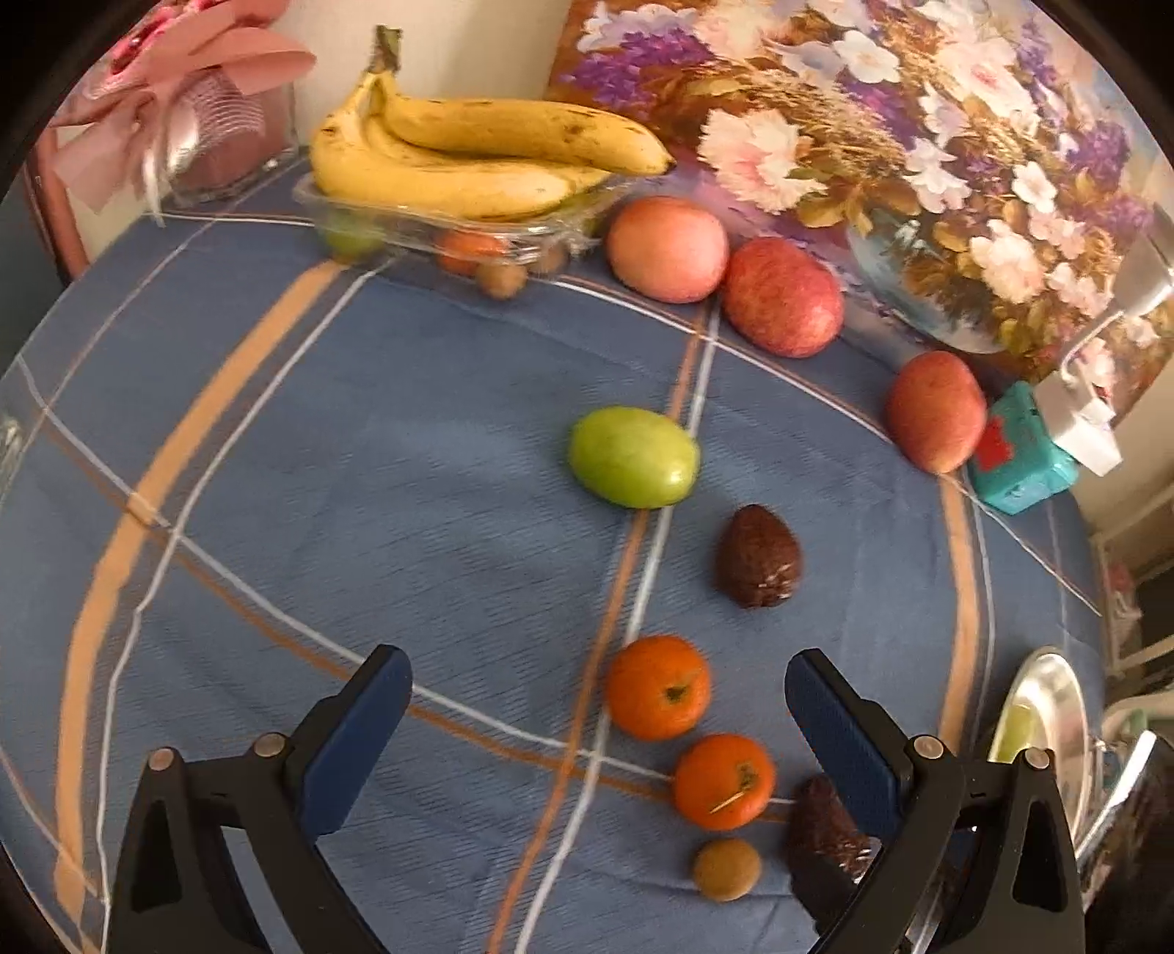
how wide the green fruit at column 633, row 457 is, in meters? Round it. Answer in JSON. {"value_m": 0.05}
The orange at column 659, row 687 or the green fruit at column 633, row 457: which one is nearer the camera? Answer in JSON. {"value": "orange"}
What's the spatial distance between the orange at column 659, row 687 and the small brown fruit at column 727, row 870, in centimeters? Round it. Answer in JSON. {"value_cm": 8}
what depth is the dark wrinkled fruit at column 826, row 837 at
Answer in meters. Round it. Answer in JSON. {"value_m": 0.12}
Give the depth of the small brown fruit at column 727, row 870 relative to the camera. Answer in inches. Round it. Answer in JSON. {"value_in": 5}
